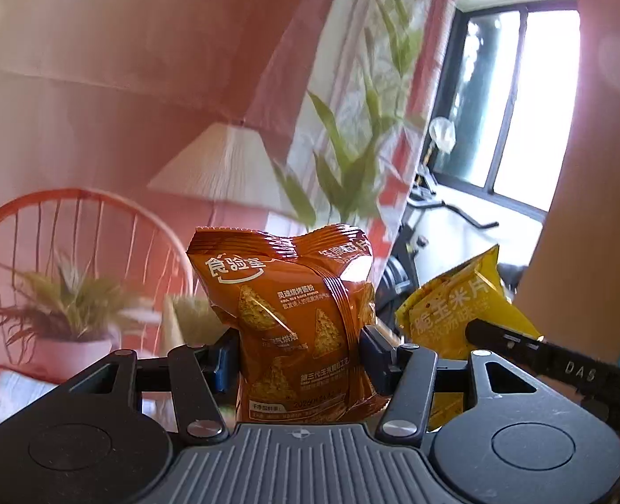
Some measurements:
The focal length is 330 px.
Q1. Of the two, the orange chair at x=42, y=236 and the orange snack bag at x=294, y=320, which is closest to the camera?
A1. The orange snack bag is closer.

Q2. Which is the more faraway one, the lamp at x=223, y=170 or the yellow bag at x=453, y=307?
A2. The lamp is deeper.

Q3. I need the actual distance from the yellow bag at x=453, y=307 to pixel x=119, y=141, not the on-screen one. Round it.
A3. About 45 centimeters apart.

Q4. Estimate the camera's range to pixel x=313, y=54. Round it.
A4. Pixel x=313, y=54 sits about 50 centimeters away.

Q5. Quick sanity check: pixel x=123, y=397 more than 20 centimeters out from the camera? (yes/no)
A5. No.

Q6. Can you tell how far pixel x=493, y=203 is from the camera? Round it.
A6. The depth is 148 centimeters.

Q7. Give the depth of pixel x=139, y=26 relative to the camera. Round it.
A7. The camera is 32 centimeters from pixel x=139, y=26.

